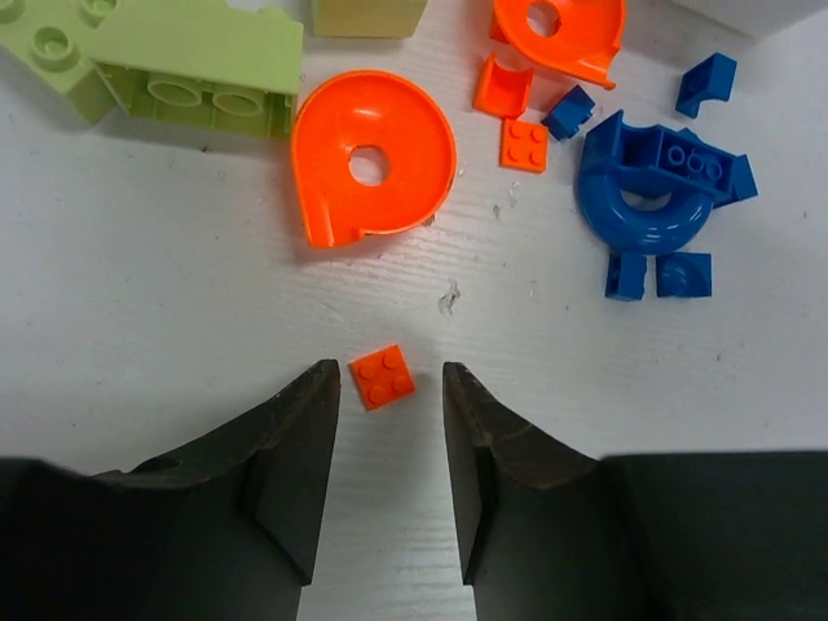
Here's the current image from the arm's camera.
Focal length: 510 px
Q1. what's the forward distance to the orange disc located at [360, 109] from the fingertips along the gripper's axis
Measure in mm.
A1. About 58 millimeters.

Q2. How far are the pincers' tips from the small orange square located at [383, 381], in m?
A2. About 0.009 meters.

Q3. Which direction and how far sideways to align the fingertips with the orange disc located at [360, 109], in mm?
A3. 10 millimeters left.

